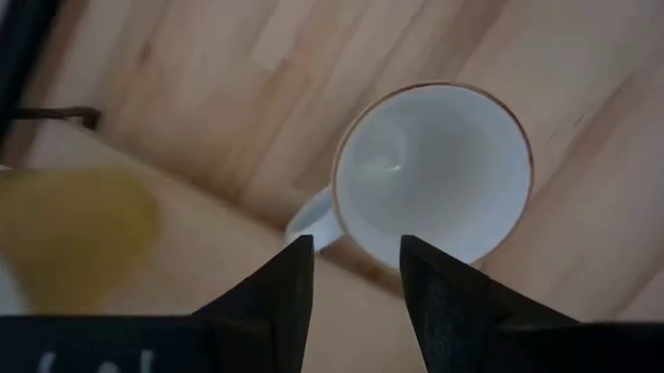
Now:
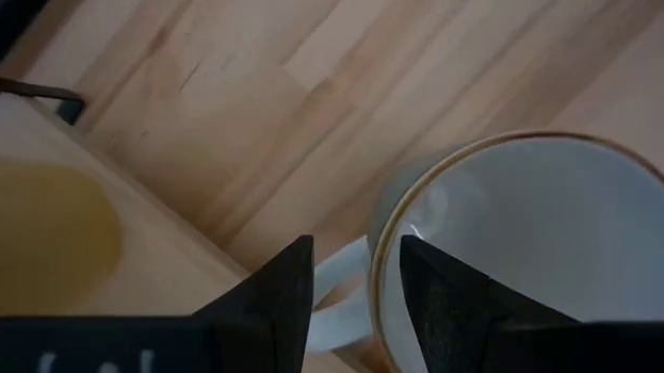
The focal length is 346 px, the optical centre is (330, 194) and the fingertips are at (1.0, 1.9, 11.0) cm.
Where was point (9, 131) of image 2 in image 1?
[57, 148]
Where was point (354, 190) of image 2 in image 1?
[324, 142]
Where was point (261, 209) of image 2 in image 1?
[258, 170]
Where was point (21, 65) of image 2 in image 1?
[40, 93]
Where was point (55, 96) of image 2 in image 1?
[75, 114]
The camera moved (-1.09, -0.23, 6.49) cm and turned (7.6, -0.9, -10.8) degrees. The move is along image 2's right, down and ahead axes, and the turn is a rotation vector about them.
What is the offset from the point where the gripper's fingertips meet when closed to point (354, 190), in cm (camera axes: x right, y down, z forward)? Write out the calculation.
Match in image 1: (324, 142)
Lens distortion: small
Without the rotation = (324, 142) rotated by (-7.6, 0.9, 10.8) degrees = (335, 188)
Parallax in x = 335 - 354 = -19 px
Pixels from centre = 335 - 330 = 5 px
Depth = (focal length * move right - pixels from centre * move ahead) / parallax = (346 * (-1.09) - 5 * 6.49) / (-19) = (-377.14 - 32.45) / (-19) = -409.59 / (-19) = 21.6 cm
Right of the camera = (x - centre x) * depth / focal length = (354 - 330) * 21.6 / 346 = 1.5 cm
Down from the camera = (y - centre y) * depth / focal length = (190 - 194) * 21.6 / 346 = -0.2 cm
From the fingertips = (right, down, depth) - fingertips = (1.5, -0.2, 21.6) - (1.0, 1.9, 11.0) = (0.5, -2.1, 10.6) cm
Between the fingers? no
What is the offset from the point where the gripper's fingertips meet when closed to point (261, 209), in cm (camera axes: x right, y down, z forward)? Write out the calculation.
Match in image 1: (258, 170)
Lens distortion: small
Without the rotation = (258, 170) rotated by (-7.6, 0.9, 10.8) degrees = (265, 203)
Parallax in y = 203 - 209 = -6 px, too small to triangulate
Estimated depth ~ 21.9 cm
Right of the camera = (x - centre x) * depth / focal length = (261 - 330) * 21.9 / 346 = -4.4 cm
Down from the camera = (y - centre y) * depth / focal length = (209 - 194) * 21.9 / 346 = 0.9 cm
From the fingertips = (right, down, depth) - fingertips = (-4.4, 0.9, 21.9) - (1.0, 1.9, 11.0) = (-5.4, -1.0, 10.9) cm
Between the fingers? no
